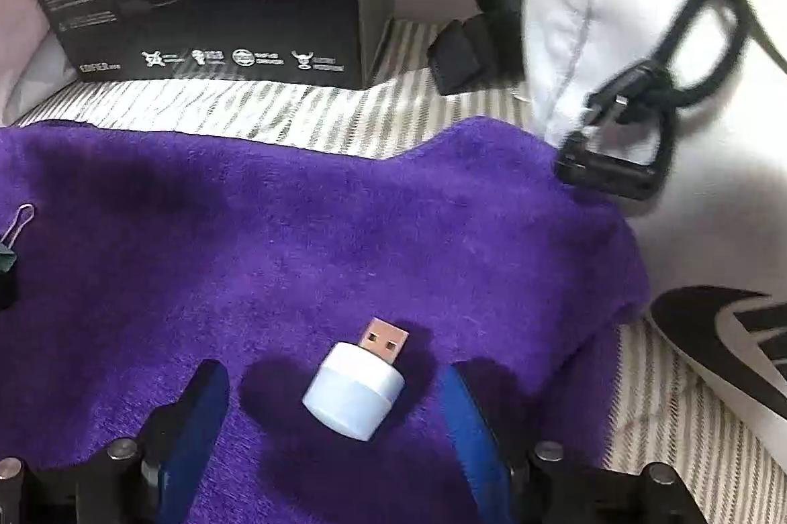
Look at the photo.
**Question:** Could you tell me how long the white charger is in the real world?
**Answer:** 3.6 cm.

**Question:** What is the depth value of the white charger?
**Answer:** 10.8 cm.

